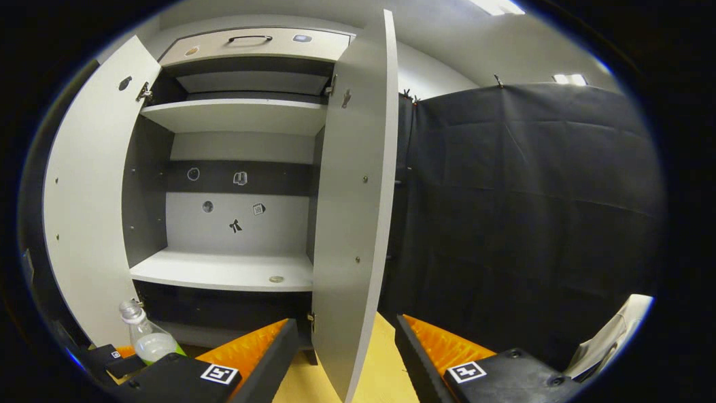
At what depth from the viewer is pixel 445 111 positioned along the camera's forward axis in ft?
3.614

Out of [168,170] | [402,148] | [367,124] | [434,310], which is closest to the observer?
[367,124]

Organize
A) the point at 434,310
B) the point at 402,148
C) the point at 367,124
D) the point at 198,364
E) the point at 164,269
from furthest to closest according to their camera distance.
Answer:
the point at 402,148
the point at 434,310
the point at 164,269
the point at 367,124
the point at 198,364

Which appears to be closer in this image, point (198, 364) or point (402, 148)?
point (198, 364)

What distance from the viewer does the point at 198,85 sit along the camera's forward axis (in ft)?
1.532

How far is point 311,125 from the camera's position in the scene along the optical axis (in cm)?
55.8

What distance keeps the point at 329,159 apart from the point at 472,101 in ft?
3.478

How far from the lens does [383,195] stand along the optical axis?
0.208m

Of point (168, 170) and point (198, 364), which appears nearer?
point (198, 364)

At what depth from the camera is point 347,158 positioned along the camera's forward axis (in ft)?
0.978

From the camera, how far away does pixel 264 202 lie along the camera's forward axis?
62.1cm

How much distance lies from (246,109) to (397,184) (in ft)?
3.158

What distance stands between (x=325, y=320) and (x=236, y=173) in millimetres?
527

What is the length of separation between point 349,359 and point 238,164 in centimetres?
63.4

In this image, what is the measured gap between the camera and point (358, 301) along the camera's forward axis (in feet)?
0.739

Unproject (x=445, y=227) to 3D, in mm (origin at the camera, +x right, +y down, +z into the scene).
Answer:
(425, 134, 980)

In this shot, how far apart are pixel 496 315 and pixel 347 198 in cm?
91.5

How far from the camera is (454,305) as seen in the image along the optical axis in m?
0.849

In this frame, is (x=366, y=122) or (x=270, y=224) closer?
(x=366, y=122)

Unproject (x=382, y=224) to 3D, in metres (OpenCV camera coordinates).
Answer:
(0.024, 0.026, 0.210)

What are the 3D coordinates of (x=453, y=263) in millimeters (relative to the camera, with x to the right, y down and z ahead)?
(452, 317, 910)

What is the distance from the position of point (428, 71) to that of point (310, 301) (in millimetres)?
2101

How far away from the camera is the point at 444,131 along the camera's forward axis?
42.60 inches
